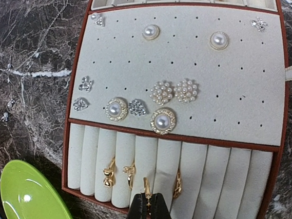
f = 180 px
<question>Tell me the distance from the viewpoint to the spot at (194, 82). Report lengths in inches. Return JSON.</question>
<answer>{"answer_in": 4.0}</answer>
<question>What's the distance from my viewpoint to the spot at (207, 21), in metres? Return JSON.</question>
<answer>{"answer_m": 0.100}</answer>
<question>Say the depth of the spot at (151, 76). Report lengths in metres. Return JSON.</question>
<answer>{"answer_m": 0.110}</answer>
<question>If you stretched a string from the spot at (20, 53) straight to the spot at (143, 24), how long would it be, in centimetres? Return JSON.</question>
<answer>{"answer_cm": 18.9}</answer>
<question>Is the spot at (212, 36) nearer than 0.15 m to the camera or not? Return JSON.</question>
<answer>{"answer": true}</answer>
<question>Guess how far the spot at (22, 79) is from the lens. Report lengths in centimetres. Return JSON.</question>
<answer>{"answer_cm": 18.4}</answer>
